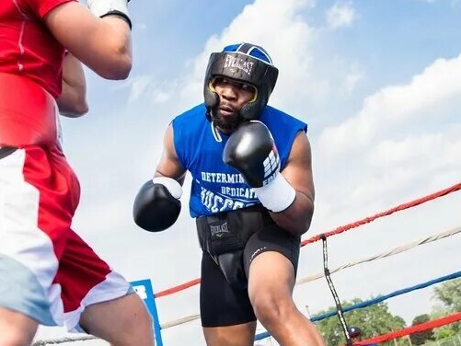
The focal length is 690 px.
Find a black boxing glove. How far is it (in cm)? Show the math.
Position in the image: (259, 165)
Opposite edges: (238, 124), (283, 210)
Size in pixels = sqrt((283 - 238)^2 + (210 - 124)^2) = 97 px
Actual size ≈ 30.0 cm
Depth = focal length * actual size / size in pixels = 690 * 30.0 / 97 = 213.4 cm
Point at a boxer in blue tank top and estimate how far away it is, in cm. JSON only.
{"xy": [255, 254], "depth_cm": 238.4}
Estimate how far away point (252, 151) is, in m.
2.08
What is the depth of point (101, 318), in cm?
175.1
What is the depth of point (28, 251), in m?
1.33
